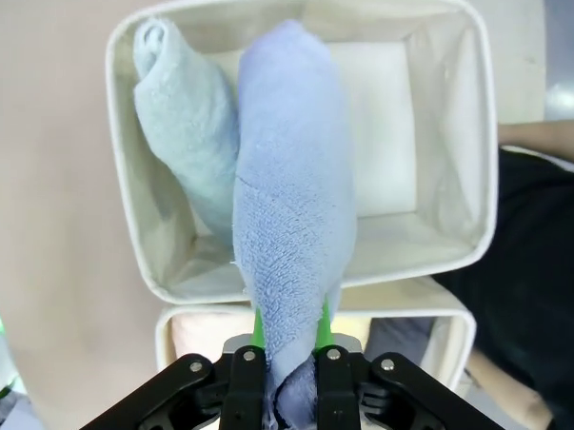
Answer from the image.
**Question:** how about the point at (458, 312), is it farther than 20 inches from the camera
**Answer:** no

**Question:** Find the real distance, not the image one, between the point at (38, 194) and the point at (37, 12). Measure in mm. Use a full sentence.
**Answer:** The distance separating the point at (38, 194) and the point at (37, 12) is roughly 235 millimeters.

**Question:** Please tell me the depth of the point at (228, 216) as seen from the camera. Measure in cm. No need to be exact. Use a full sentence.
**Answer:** The distance from the camera to the point at (228, 216) is 30 centimeters.

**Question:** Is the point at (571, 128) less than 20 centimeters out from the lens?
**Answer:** no

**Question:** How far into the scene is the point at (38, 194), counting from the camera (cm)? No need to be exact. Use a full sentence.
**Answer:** Measured from the camera, the point at (38, 194) is 35 centimeters away.

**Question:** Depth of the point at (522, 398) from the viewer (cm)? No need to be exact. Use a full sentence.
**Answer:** The range from the camera to the point at (522, 398) is 37 centimeters.

